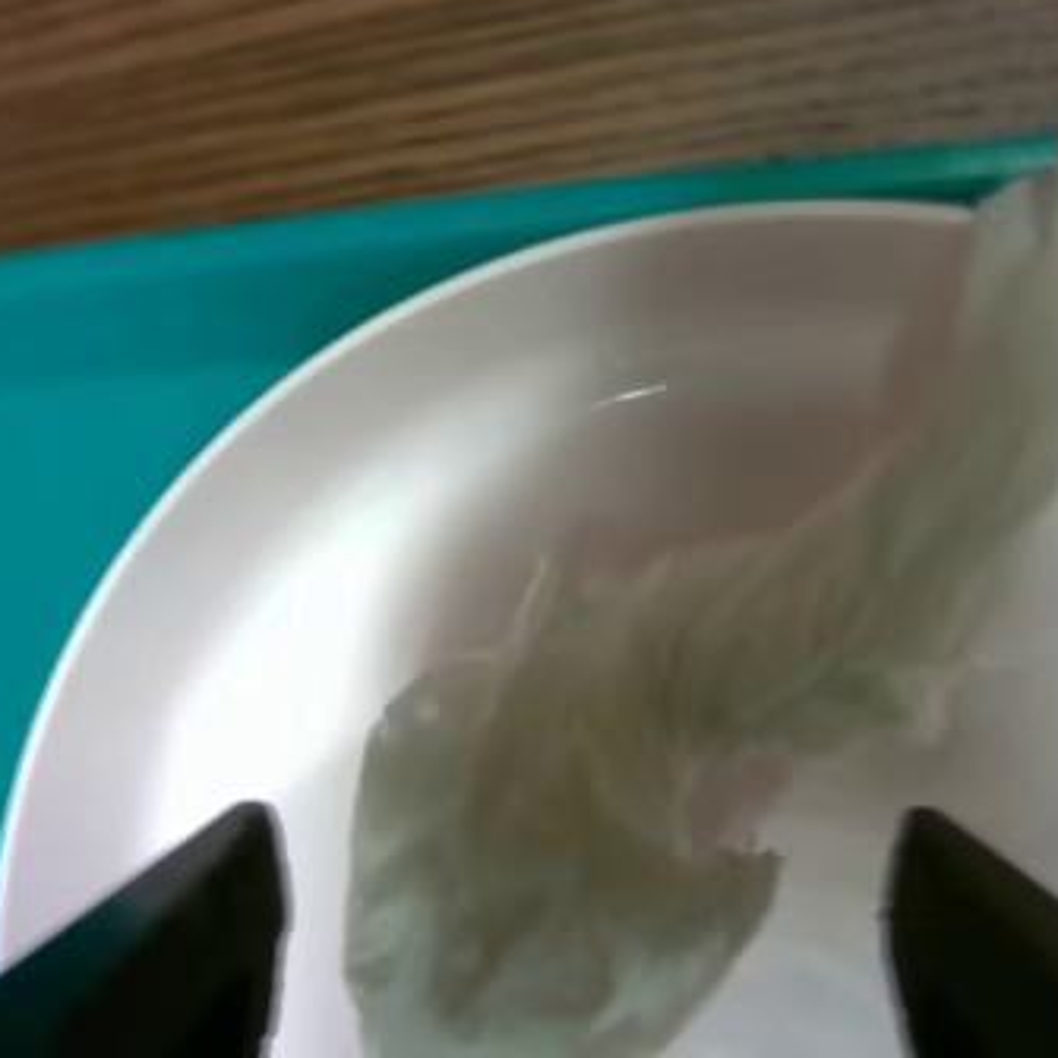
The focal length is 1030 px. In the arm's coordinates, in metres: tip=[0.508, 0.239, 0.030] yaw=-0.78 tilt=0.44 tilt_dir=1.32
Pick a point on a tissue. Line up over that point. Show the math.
Tissue: pixel (683, 709)
Spot straight below the gripper: (618, 795)
Error right in the picture ≈ 0.007 m
Error up in the picture ≈ 0.010 m
Picture right, in the arm's axes = (cos(yaw), sin(yaw)) = (cos(-0.78), sin(-0.78)) = (0.711, -0.703)
Picture up, in the arm's axes = (-sin(yaw), cos(yaw)) = (0.703, 0.711)
Move = error right × picture right + error up × picture up = 0.007 × (0.711, -0.703) + 0.010 × (0.703, 0.711) = (0.012, 0.002) m
Target = tip + move = (0.508, 0.239) + (0.012, 0.002) = (0.520, 0.241) m
Length of the move = √(0.012² + 0.002²) = 0.012 m
Lined up to begin with (within 0.02 m)? 0.012 < 0.02, so yes
